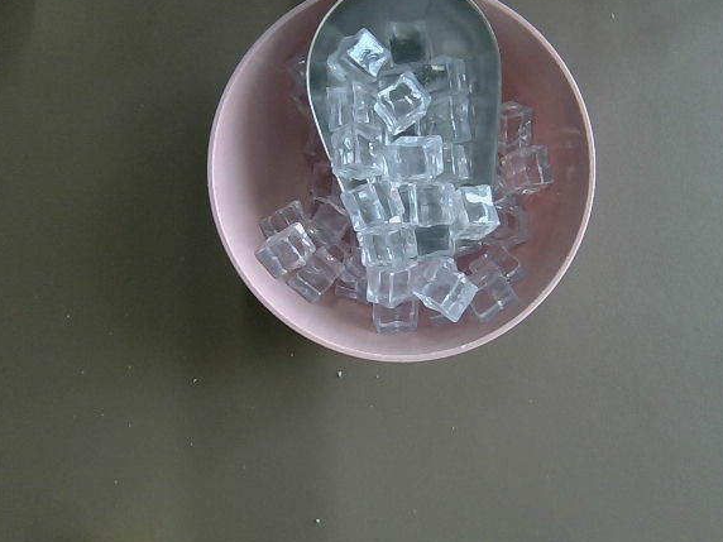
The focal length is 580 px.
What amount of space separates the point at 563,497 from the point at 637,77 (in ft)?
0.940

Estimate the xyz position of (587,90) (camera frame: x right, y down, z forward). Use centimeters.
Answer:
(15.2, -12.2, 38.9)

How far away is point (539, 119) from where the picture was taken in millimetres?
333

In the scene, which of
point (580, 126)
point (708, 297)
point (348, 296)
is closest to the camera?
point (580, 126)

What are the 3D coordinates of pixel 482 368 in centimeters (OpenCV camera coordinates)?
(8.1, 6.5, 39.1)

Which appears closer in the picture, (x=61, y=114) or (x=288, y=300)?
(x=288, y=300)

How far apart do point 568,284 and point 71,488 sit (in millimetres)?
363

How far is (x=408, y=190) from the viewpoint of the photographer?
0.302 meters

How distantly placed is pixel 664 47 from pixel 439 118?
198mm

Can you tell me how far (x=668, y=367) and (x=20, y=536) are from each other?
45.2cm

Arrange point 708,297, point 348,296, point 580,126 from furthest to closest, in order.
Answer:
point 708,297
point 348,296
point 580,126

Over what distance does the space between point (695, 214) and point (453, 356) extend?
0.620 feet

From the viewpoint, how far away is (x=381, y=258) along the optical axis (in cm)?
31.1

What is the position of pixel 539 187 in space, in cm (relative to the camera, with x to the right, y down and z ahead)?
(10.4, -4.9, 33.9)

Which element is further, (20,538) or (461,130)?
(20,538)

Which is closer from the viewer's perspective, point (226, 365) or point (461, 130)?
point (461, 130)

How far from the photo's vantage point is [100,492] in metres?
0.403

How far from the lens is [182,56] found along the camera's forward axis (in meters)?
0.402

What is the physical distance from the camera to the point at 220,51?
40.2 cm

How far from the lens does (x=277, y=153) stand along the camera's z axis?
1.189ft

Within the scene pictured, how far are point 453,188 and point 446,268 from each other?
0.042 meters

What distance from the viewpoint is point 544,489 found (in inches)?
15.30

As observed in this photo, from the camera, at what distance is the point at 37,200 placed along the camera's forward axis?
40.5 cm
